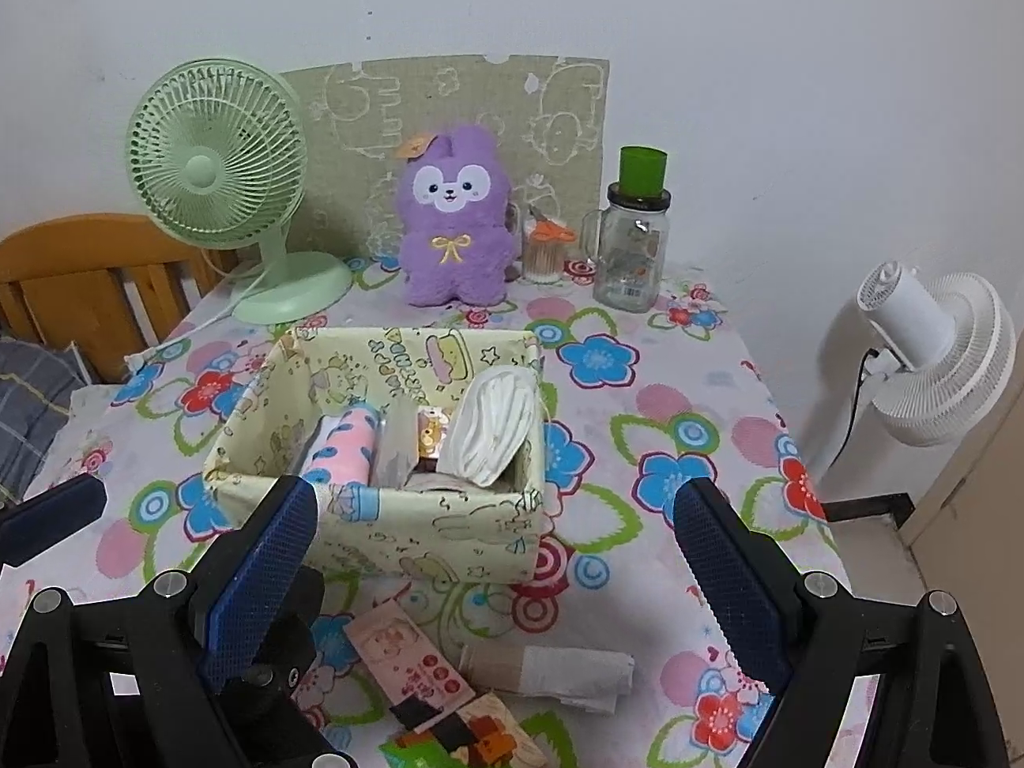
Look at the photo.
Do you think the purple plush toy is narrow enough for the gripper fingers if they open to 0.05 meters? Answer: No.
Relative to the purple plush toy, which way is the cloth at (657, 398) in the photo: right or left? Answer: right
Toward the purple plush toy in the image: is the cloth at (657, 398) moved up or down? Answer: up
